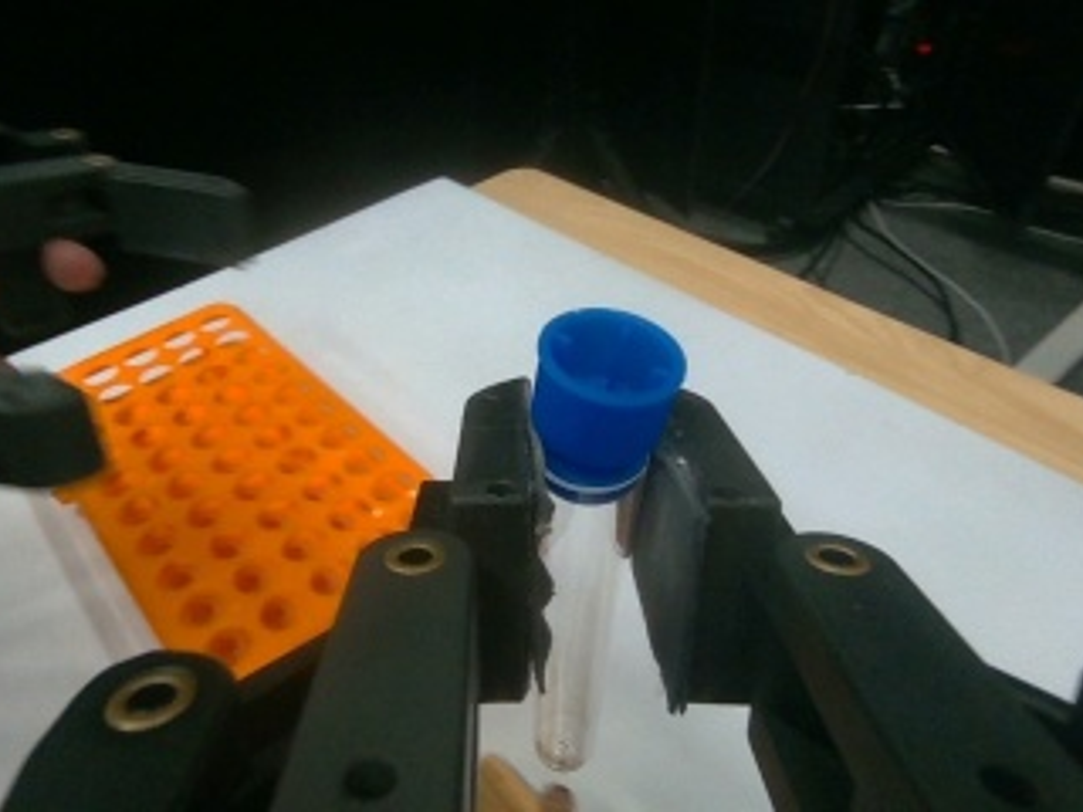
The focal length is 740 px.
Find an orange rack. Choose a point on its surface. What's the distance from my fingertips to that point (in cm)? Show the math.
Where the fingertips would meet: pixel (567, 461), depth ≈ 11.2 cm
Orange rack: pixel (235, 509), depth ≈ 31.9 cm
Ahead = object depth - fingertip depth = 31.9 - 11.2 = 20.7 cm
Right of the fingertips ≈ -12.8 cm
Down from the fingertips ≈ 3.6 cm
Distance = √(ahead² + right² + down²) = √(20.7² + (-12.8)² + 3.6²) = 24.6 cm
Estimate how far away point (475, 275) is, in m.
0.535
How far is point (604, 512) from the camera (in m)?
0.091
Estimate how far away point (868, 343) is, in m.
0.479
